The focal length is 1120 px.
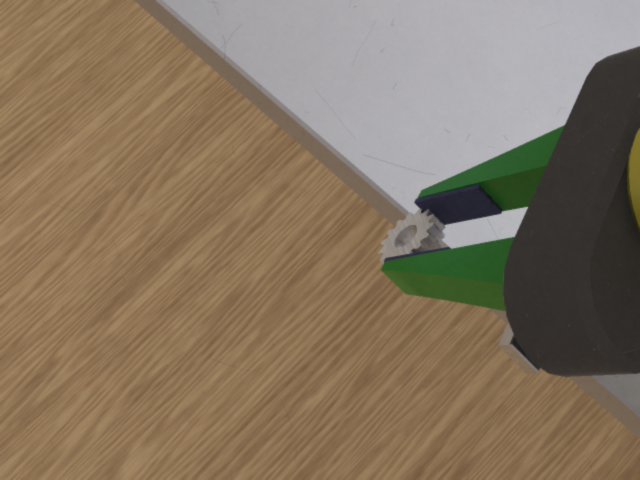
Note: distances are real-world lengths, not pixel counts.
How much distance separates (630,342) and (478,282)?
0.223ft

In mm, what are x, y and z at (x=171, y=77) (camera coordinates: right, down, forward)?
(-189, -207, 1428)

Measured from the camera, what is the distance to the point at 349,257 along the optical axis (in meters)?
1.341

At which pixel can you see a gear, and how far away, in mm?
(413, 235), 468 mm

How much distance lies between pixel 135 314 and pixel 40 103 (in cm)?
30.9

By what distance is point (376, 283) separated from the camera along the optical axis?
1329 mm

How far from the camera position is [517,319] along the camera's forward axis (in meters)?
0.353

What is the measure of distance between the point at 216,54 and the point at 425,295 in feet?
0.734

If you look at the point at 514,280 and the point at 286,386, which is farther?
the point at 286,386

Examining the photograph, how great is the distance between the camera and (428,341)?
1304 millimetres

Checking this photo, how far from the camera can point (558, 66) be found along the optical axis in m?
0.594

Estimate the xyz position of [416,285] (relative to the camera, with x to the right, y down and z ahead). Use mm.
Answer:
(38, 18, 439)

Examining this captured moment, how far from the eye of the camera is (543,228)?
355 mm

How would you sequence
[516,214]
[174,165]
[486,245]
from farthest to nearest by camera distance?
[174,165], [516,214], [486,245]

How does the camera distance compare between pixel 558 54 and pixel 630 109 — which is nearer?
pixel 630 109

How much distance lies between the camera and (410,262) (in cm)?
43.5

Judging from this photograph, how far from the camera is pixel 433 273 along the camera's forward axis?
41.8cm

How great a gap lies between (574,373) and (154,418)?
96.9 centimetres
